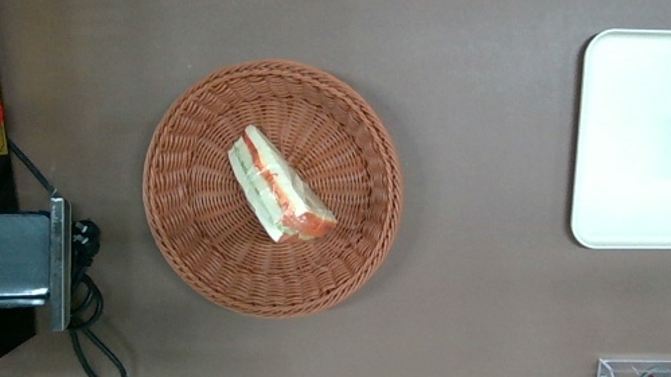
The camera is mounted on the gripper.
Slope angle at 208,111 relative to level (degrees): 39°
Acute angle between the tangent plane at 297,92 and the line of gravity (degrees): 36°
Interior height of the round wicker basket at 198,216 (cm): 4.1 centimetres
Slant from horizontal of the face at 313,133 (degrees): 3°
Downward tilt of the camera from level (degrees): 83°
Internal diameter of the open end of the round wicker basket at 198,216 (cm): 27.3 centimetres
